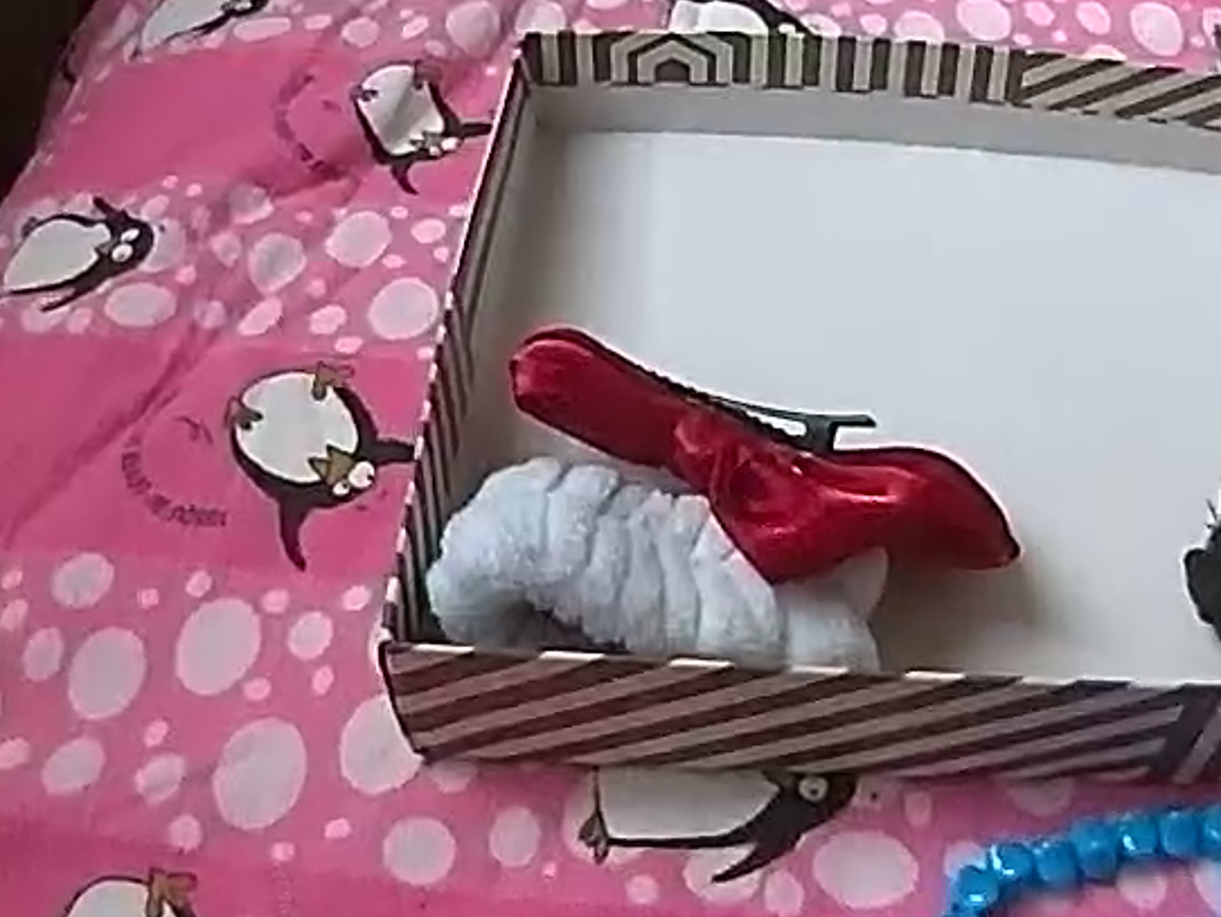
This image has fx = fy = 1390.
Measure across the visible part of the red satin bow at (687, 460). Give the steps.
True span ≈ 10.3 cm
Edge pixels: (515, 403), (998, 565)
Span in pixels = √((998 − 515)² + (565 − 403)²) = 509 px
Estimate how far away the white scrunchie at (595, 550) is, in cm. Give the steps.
True span ≈ 8.4 cm
Edge pixels: (440, 545), (883, 576)
Span in pixels = √((883 − 440)² + (576 − 545)²) = 444 px
Distance = focal length × true span ÷ span in pixels = 1390 × 8.4 ÷ 444 = 26.3 cm
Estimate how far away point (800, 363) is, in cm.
33.6
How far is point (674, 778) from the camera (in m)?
0.268
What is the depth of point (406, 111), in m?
0.407
